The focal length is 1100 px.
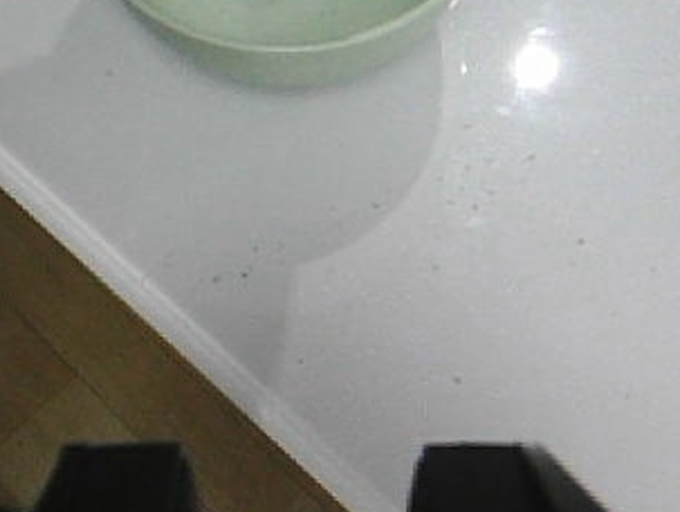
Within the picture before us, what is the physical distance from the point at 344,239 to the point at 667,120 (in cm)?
11.5

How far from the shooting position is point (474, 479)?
10.1cm

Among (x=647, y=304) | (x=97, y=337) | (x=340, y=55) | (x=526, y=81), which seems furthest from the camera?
(x=97, y=337)

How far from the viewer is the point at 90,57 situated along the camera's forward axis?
0.377m

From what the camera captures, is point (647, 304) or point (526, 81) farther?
point (526, 81)

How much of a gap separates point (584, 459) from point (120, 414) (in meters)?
0.847

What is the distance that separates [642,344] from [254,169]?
0.133m

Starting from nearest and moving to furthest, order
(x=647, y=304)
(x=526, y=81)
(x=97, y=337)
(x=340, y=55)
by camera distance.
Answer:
(x=340, y=55), (x=647, y=304), (x=526, y=81), (x=97, y=337)

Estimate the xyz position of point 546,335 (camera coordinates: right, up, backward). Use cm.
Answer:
(6.3, -2.4, -34.4)

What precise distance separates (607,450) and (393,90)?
0.441 ft

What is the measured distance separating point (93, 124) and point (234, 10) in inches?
2.53

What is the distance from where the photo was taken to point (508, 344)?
34.2cm

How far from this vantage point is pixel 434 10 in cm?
31.8

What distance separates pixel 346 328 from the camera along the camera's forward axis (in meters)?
0.343

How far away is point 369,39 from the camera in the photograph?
312 mm

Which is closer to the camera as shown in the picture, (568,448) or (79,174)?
(568,448)

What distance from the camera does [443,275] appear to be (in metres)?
0.350

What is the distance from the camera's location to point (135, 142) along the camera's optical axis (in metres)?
0.366

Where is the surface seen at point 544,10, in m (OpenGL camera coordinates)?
(0.071, 0.085, -0.388)

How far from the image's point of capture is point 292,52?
314 mm

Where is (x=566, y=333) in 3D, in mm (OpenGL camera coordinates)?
(69, -24, -344)

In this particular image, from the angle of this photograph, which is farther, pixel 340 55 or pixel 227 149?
pixel 227 149

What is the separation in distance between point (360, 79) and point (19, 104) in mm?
116
